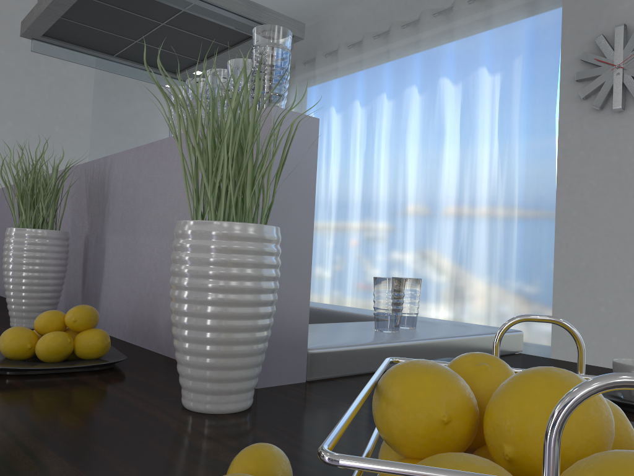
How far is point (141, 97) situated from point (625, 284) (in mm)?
4265

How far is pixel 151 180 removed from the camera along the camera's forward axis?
1199 mm

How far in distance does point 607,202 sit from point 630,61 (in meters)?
0.81

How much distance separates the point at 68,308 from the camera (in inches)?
61.6

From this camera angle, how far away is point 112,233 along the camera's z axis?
135 cm

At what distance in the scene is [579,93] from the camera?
333cm

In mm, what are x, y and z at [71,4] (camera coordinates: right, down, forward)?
(-979, -932, 2189)

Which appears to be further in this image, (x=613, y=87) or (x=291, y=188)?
(x=613, y=87)

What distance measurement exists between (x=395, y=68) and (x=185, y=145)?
384 centimetres

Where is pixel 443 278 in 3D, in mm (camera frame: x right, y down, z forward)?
(958, 307, 4153)

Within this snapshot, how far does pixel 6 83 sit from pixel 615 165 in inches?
153

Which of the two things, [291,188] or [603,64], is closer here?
[291,188]

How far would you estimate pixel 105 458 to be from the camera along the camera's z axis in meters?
0.53

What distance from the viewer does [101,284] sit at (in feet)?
4.54

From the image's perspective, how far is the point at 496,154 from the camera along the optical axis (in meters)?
3.85

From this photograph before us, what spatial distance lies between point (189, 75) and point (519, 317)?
2.92m

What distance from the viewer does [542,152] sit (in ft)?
11.8

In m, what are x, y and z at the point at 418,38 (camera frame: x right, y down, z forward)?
(0.83, -1.62, 4.48)

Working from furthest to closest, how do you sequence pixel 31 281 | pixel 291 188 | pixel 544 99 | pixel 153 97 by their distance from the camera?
pixel 153 97, pixel 544 99, pixel 31 281, pixel 291 188

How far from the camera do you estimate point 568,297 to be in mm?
3352

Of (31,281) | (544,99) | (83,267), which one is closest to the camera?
(31,281)

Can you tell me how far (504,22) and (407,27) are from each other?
37.5 inches

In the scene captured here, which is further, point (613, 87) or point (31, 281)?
point (613, 87)
